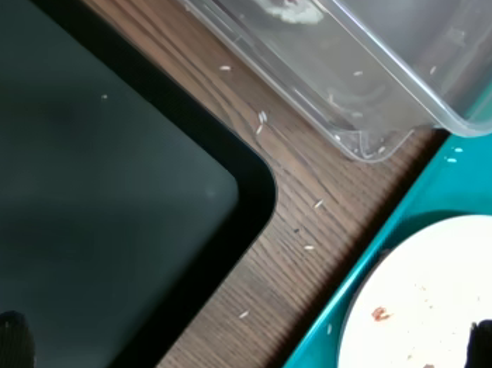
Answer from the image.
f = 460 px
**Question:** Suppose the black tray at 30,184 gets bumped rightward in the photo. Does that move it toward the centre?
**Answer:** yes

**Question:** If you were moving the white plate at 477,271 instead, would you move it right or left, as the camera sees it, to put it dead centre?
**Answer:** left

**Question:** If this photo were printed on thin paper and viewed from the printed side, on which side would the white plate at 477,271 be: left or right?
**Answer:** right

